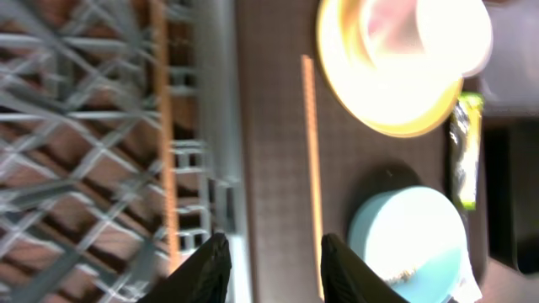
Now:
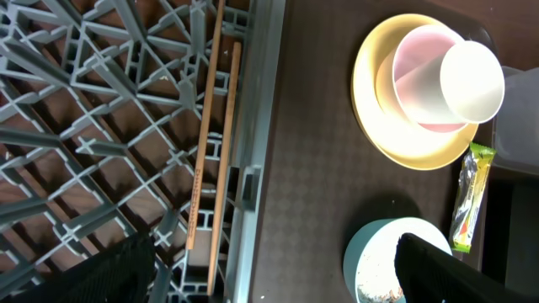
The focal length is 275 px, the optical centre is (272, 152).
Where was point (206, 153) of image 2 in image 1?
[176, 167]
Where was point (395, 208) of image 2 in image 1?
[393, 180]
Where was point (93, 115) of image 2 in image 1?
[22, 152]
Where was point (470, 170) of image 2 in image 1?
[462, 123]
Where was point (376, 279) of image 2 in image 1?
[386, 258]
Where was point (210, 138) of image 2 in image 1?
[177, 148]
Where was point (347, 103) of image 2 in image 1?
[318, 76]
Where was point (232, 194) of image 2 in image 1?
[213, 206]
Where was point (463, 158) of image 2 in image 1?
[454, 114]
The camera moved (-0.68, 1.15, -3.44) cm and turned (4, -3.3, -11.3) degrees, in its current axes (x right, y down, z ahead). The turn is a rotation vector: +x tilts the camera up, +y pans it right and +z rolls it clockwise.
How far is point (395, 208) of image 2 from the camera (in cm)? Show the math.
Same point in image 1: (393, 180)
Lens distortion: small
Corrected for the turn = (393, 180) rotated by (-4, 3.3, 11.3) degrees = (404, 226)
Disparity in y = 226 − 208 = 18 px
Pixels from centre = 226 − 152 = 74 px
Depth = (focal length × move down − pixels from centre × move ahead) ÷ disparity = (275 × 1.15 − 74 × (-3.44)) ÷ 18 = (316.25 − (-254.56)) ÷ 18 = 570.81 ÷ 18 = 31.7 cm
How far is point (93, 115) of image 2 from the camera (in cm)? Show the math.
Same point in image 1: (22, 152)
Lens distortion: small
Corrected for the turn = (22, 152) rotated by (-4, 3.3, 11.3) degrees = (53, 126)
Disparity in x = 53 − 93 = -40 px
Pixels from centre = 53 − 272 = -219 px
Depth = (focal length × move right − pixels from centre × move ahead) ÷ disparity = (275 × (-0.68) − (-219) × (-3.44)) ÷ (-40) = (-187 − 753.36) ÷ (-40) = -940.36 ÷ (-40) = 23.5 cm
